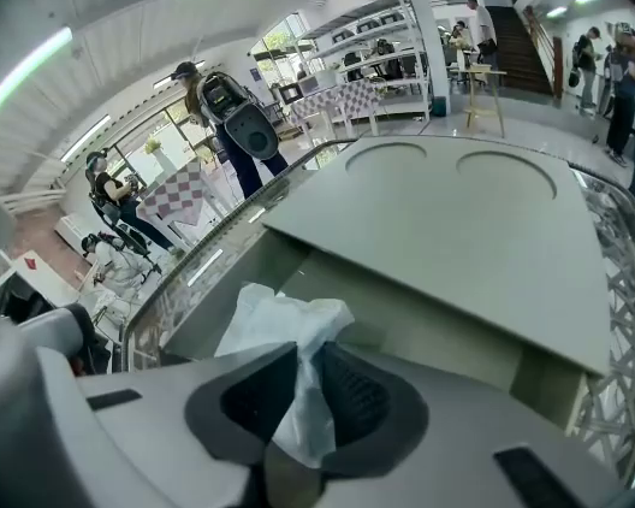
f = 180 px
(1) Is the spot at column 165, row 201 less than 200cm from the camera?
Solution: yep
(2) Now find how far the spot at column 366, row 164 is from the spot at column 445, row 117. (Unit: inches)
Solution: Looks like 126.0in.
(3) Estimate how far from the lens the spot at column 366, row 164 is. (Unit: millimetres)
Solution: Roughly 165mm from the viewpoint.
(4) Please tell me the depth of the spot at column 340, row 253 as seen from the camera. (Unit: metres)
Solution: Maybe 0.105m.
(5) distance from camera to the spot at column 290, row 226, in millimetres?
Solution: Estimated at 139mm.
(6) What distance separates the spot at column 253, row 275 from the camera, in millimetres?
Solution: About 165mm.
